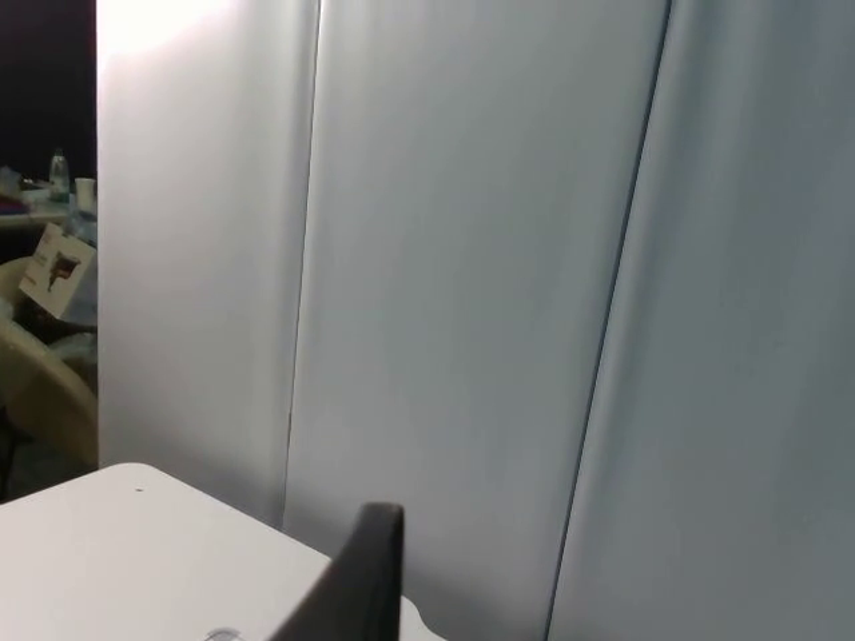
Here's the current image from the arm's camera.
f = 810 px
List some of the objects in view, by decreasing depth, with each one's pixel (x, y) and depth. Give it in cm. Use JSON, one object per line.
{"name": "clear plastic bottle", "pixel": [59, 172], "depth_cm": 268.5}
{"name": "white cup", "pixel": [86, 195], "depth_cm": 247.4}
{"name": "clear plastic bottle", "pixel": [82, 221], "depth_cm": 215.5}
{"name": "white cardboard box", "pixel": [60, 275], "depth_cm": 203.7}
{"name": "beige plastic chair", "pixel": [43, 398], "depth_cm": 193.3}
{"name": "grey partition panel", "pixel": [205, 108], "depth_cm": 102.0}
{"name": "grey partition panel", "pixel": [470, 172], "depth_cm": 80.5}
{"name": "grey partition panel", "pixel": [715, 494], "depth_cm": 73.2}

